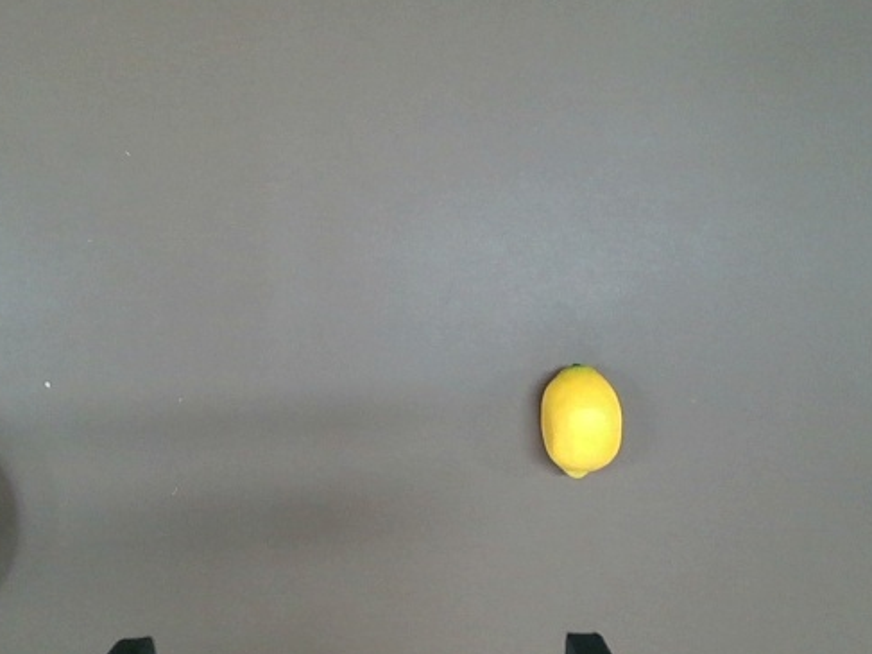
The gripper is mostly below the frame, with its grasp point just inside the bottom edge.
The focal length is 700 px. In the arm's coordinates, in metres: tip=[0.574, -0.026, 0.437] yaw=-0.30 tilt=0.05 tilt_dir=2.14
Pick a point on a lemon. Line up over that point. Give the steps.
Lemon: pixel (579, 400)
Going straight down, the gripper lands at: (411, 423)
Gap right in the picture ≈ 0.134 m
Gap up in the picture ≈ 0.021 m
Picture right, in the arm's axes = (cos(yaw), sin(yaw)) = (cos(-0.30), sin(-0.30)) = (0.955, -0.296)
Picture up, in the arm's axes = (-sin(yaw), cos(yaw)) = (0.296, 0.955)
Move = gap right × picture right + gap up × picture up = 0.134 × (0.955, -0.296) + 0.021 × (0.296, 0.955) = (0.134, -0.020) m
New position = tip + move = (0.574, -0.026) + (0.134, -0.020) = (0.708, -0.046) m
Length of the move = √(0.134² + (-0.020)²) = 0.135 m
Lined up before the move (within 0.02 m)? 0.135 ≥ 0.02, so no
